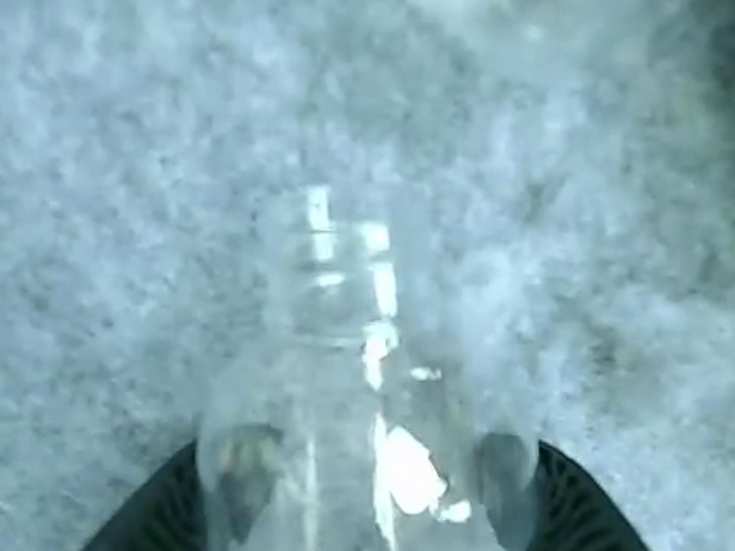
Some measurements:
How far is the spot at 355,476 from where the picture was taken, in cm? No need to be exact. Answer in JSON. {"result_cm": 10}
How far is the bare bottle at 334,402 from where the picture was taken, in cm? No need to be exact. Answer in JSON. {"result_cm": 10}
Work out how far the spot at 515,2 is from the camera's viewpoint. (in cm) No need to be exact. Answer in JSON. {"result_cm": 9}
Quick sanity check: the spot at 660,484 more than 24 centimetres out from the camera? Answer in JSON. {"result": false}
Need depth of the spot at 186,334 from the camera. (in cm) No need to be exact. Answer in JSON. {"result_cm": 11}
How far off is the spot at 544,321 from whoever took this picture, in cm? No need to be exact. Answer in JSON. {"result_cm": 11}
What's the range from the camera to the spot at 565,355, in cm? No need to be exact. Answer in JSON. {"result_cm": 11}
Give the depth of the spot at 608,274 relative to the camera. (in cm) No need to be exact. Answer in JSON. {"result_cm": 10}
